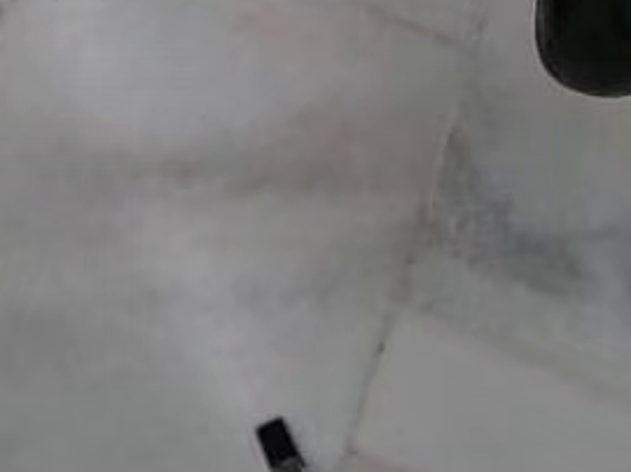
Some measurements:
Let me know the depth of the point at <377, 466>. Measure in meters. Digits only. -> 0.683
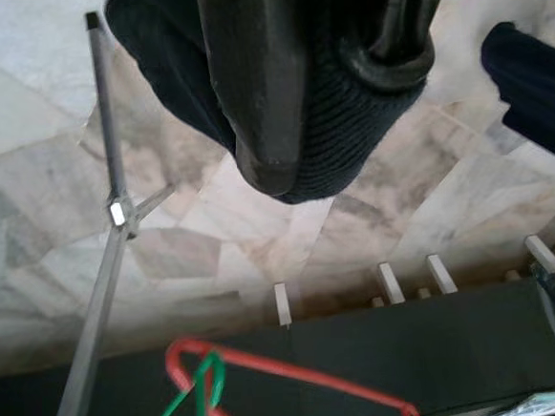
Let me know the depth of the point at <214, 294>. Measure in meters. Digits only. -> 1.342
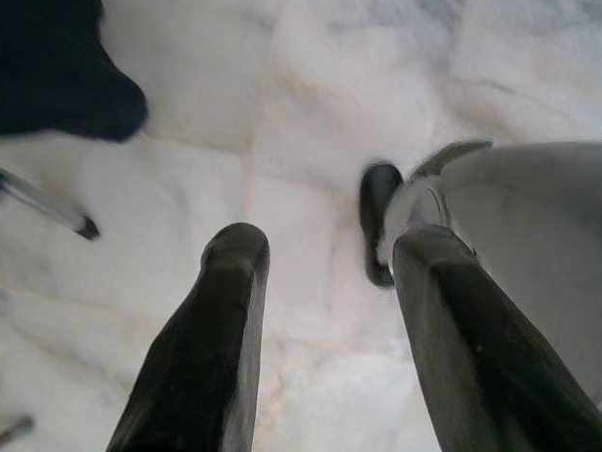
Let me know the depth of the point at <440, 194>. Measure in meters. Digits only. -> 0.241
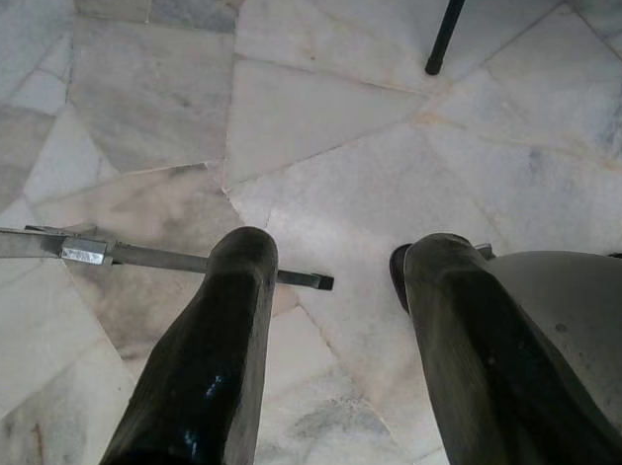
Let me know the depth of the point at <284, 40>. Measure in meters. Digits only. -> 0.647
